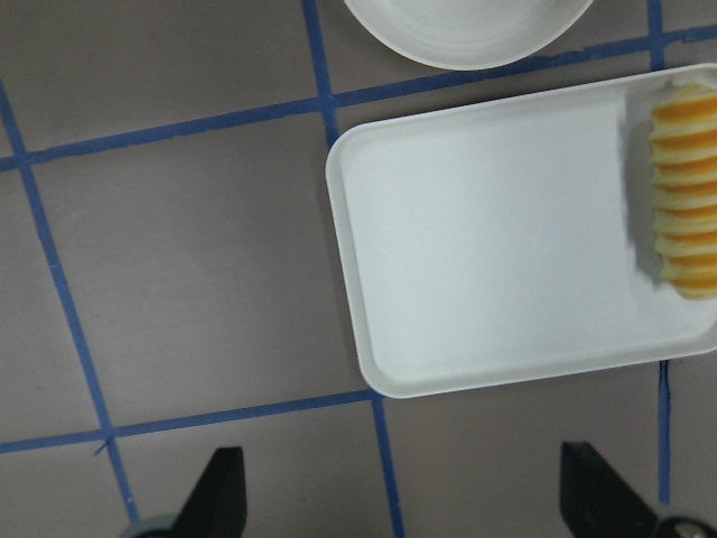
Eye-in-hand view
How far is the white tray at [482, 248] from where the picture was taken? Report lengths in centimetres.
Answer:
I'd say 41.0 centimetres.
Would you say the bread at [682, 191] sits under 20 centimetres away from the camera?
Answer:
nope
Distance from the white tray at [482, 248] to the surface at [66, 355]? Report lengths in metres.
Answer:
Around 0.358 metres.
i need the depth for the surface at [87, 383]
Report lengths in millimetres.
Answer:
It's roughly 448 millimetres from the lens.
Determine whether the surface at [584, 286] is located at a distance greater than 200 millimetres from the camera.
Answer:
yep
